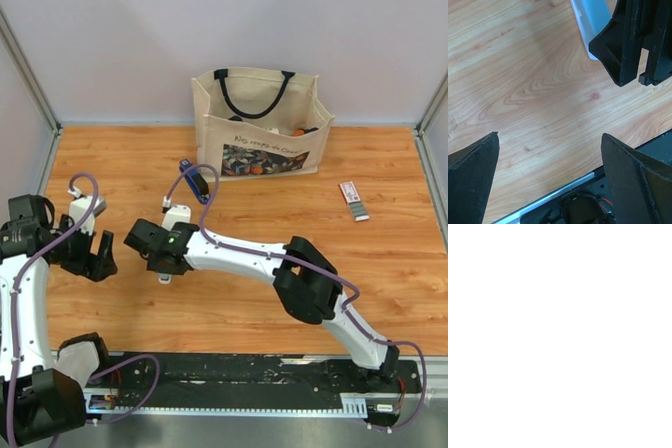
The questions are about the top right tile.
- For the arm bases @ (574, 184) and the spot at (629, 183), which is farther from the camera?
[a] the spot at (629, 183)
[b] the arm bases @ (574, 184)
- b
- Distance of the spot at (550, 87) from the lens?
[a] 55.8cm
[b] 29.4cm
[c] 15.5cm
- b
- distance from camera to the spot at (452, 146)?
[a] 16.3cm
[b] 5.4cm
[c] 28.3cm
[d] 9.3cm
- c
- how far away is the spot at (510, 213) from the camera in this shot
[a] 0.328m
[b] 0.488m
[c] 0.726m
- a
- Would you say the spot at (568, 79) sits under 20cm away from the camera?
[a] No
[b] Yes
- a
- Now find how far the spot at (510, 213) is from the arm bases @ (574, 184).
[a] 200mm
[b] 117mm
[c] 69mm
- b
